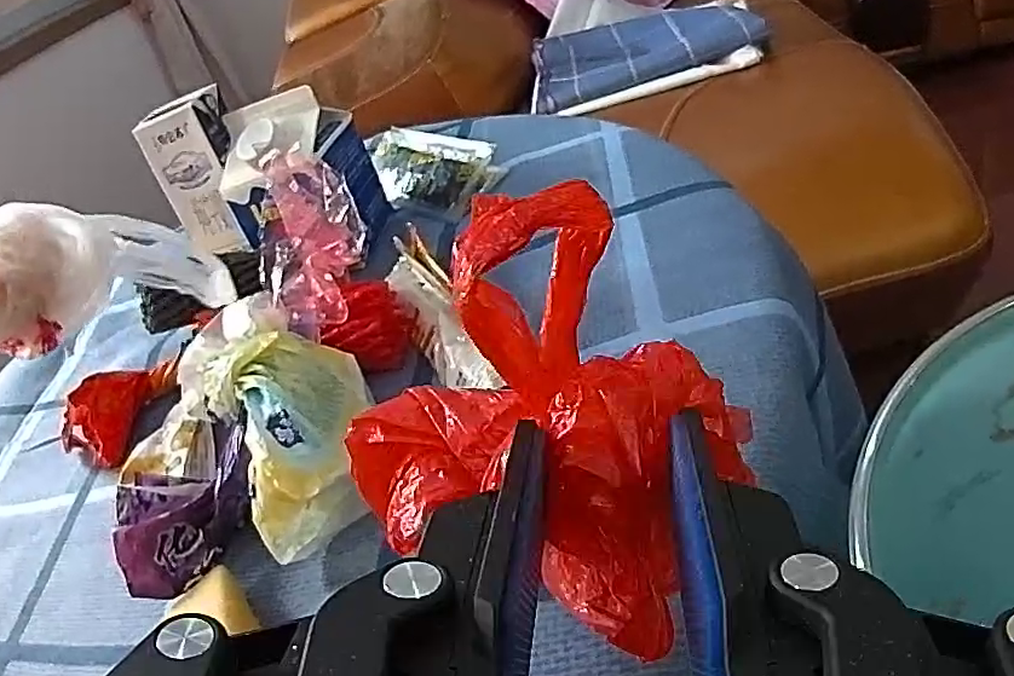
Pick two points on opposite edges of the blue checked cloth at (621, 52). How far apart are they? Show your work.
True span ~ 36.3 cm
Edge pixels: (536, 79), (752, 12)
Span in pixels = sqrt((752 - 536)**2 + (79 - 12)**2) = 226 px
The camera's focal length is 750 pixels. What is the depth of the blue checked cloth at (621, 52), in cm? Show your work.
Distance from the camera = focal length * true span / span in pixels = 750 * 36.3 / 226 = 120.5 cm
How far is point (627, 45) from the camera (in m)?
1.218
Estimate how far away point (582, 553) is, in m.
0.114
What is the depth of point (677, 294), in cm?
31.0
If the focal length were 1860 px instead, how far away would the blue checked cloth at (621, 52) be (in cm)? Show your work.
Distance from the camera = focal length * true span / span in pixels = 1860 * 36.3 / 226 = 298.8 cm
